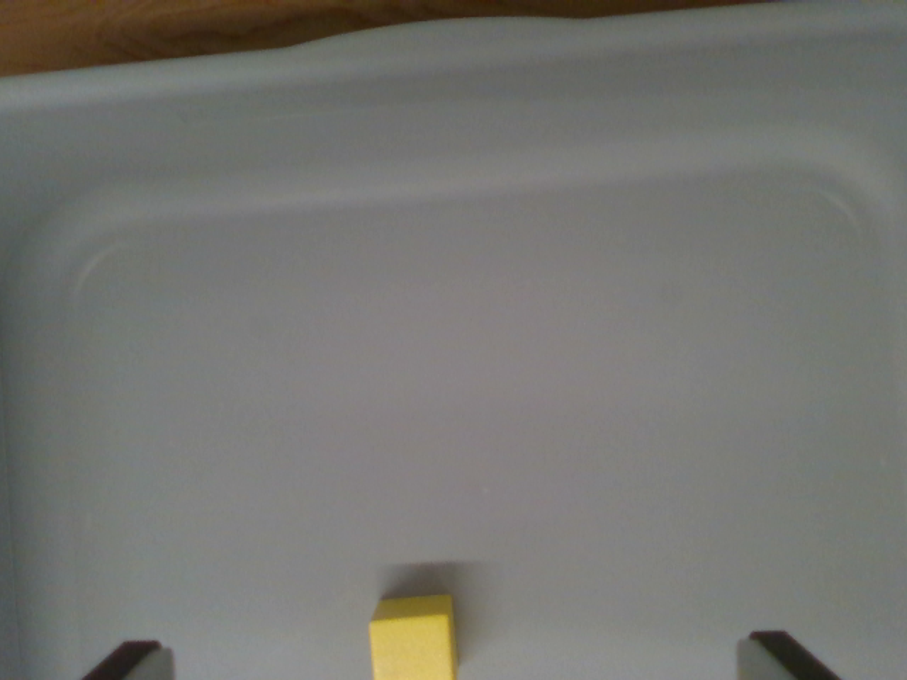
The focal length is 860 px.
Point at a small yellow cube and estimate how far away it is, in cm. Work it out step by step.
Location: (414, 638)
Edge pixels: (371, 642), (456, 636)
Span in the image = √((456 − 371)² + (642 − 636)²) = 85 px
Actual span ≈ 4.6 cm
Depth = focal length × actual span / span in the image = 860 × 4.6 / 85 = 46.5 cm
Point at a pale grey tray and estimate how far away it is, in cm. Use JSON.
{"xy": [454, 354], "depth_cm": 51.7}
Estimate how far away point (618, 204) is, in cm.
51.4
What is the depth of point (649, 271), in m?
0.512
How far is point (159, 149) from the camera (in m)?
0.488
